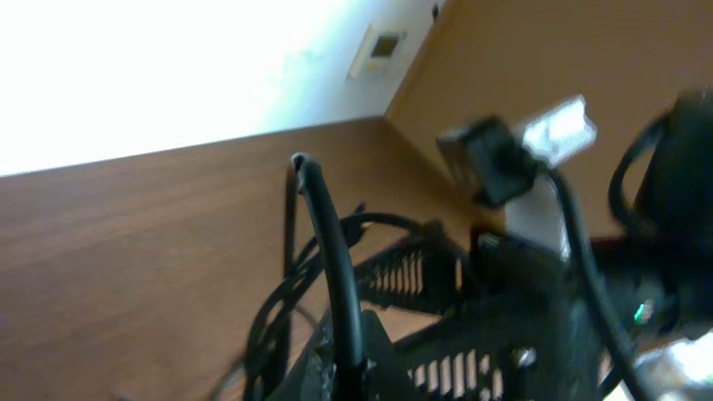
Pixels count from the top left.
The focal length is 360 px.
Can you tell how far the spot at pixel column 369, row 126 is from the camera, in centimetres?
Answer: 99.4
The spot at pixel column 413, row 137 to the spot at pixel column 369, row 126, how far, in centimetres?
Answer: 13.9
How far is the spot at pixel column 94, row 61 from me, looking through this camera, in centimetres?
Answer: 45.5
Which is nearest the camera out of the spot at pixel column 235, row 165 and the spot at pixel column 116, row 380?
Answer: spot at pixel column 116, row 380
